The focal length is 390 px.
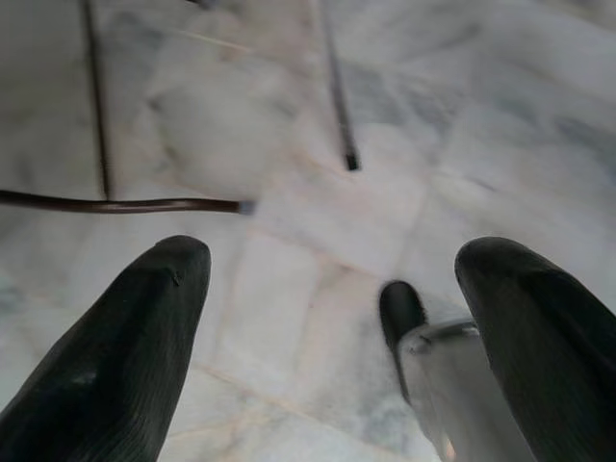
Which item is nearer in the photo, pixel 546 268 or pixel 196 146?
pixel 546 268

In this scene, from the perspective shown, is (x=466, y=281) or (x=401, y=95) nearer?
(x=466, y=281)

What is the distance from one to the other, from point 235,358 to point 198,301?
621 millimetres

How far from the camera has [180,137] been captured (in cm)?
81.3

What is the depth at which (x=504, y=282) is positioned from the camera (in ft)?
0.26

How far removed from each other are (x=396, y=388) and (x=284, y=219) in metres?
0.33

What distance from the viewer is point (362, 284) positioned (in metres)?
0.65

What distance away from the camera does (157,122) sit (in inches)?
32.70

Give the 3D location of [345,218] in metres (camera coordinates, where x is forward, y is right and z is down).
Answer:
(0.669, 0.057, -0.019)

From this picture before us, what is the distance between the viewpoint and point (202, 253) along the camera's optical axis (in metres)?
0.10

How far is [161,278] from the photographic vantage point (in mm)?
74

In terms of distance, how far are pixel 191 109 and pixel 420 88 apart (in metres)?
0.46

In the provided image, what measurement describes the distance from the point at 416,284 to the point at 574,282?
1.908 ft

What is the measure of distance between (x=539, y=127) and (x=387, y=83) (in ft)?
0.89

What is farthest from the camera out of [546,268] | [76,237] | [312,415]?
[76,237]

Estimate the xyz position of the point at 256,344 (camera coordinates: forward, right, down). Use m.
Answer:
(0.665, -0.093, 0.194)

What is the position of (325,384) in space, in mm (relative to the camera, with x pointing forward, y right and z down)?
(629, 23, 249)

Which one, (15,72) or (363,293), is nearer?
(363,293)

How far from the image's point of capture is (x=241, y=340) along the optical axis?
672mm

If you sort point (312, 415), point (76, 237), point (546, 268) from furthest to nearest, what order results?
point (76, 237)
point (312, 415)
point (546, 268)

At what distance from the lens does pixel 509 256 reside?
84mm

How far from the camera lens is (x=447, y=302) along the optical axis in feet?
2.04

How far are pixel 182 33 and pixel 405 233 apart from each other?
652mm
